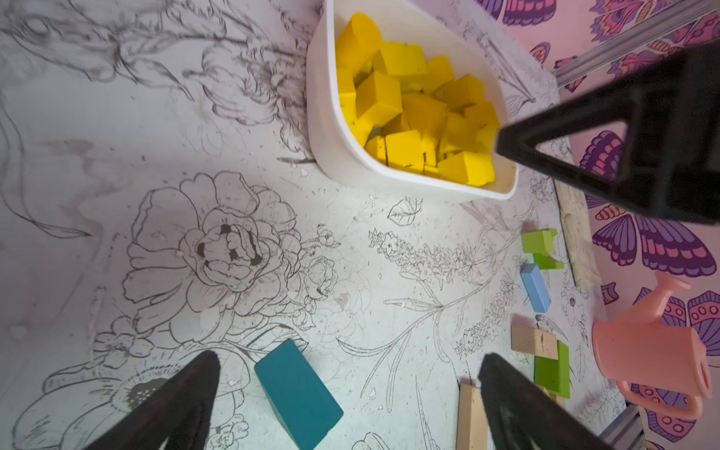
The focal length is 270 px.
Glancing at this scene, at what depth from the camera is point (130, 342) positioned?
0.464 feet

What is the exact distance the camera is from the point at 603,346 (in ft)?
1.655

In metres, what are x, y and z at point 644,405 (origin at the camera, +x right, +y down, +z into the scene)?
(0.500, 0.297, 0.495)

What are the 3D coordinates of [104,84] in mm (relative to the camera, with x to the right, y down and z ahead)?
(-153, -79, 152)

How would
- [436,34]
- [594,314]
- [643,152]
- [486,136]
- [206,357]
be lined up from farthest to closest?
[594,314], [486,136], [436,34], [643,152], [206,357]

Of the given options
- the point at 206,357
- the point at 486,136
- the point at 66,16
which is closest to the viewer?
the point at 206,357

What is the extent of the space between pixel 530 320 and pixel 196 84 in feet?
1.557

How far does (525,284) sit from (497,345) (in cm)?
11.4

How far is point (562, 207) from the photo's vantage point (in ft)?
1.779

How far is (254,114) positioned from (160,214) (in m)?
0.096

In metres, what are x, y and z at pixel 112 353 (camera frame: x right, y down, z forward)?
(-0.130, 0.063, 0.137)

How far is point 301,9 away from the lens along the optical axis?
0.248m

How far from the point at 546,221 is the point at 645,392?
35.2cm

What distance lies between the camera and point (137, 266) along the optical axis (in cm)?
14.8

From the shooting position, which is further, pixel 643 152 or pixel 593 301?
pixel 593 301

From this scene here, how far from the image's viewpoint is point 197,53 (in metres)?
0.186

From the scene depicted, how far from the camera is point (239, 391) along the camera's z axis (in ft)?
0.551

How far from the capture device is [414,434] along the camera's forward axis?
9.53 inches

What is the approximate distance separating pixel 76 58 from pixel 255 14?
0.429 feet

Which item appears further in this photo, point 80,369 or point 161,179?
point 161,179

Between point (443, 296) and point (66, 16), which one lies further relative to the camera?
point (443, 296)

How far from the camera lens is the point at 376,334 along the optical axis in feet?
0.773

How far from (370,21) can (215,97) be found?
132 millimetres
